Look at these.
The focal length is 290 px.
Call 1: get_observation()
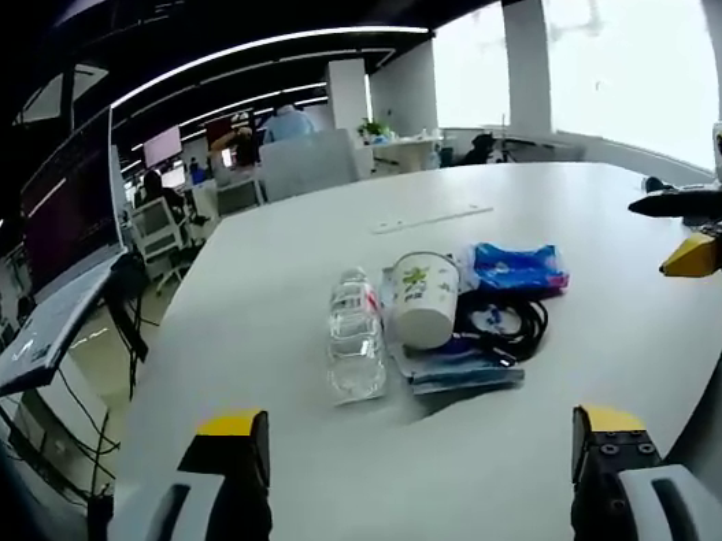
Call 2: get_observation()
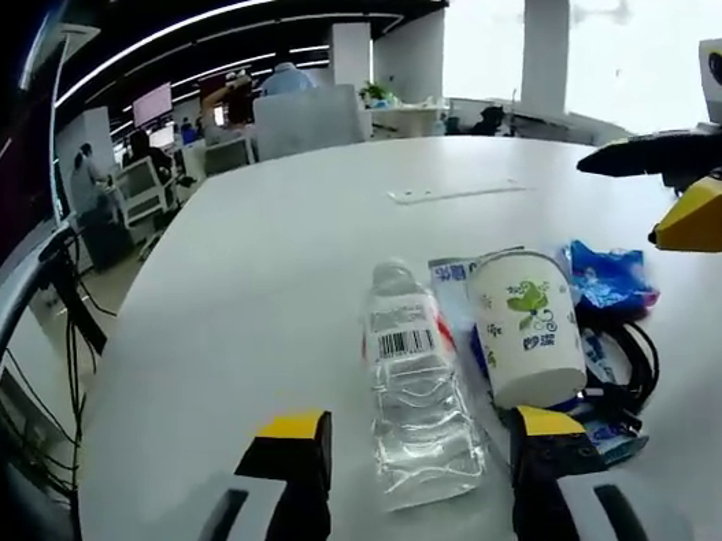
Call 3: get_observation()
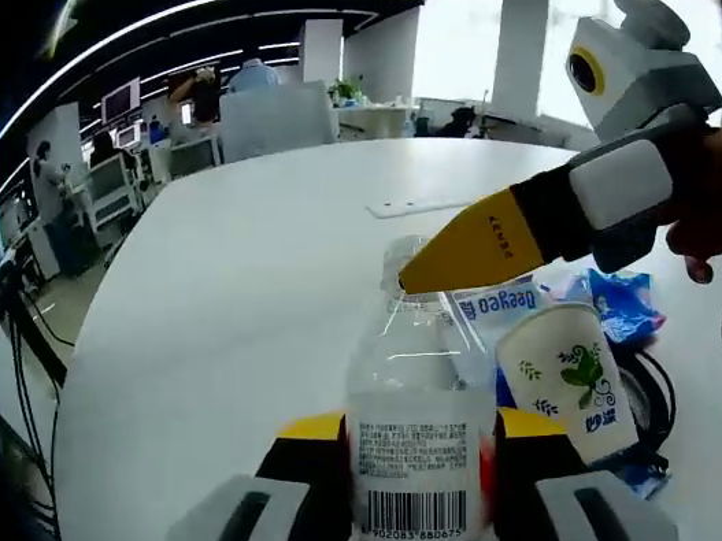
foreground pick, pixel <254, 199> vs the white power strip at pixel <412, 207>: the white power strip at pixel <412, 207>
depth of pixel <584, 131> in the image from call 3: 1.70 m
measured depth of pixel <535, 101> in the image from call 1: 2.23 m
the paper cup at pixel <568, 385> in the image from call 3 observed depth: 0.10 m
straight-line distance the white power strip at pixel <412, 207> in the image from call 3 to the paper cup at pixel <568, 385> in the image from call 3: 0.36 m
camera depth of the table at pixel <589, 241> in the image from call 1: 0.42 m
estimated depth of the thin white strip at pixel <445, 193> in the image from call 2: 0.46 m
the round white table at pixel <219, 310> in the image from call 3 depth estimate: 0.25 m
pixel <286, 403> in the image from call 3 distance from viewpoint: 0.17 m
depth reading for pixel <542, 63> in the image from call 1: 1.91 m
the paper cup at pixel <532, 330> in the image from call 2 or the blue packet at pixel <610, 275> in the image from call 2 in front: the paper cup
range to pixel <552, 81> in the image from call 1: 1.91 m
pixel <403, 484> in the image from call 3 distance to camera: 0.07 m
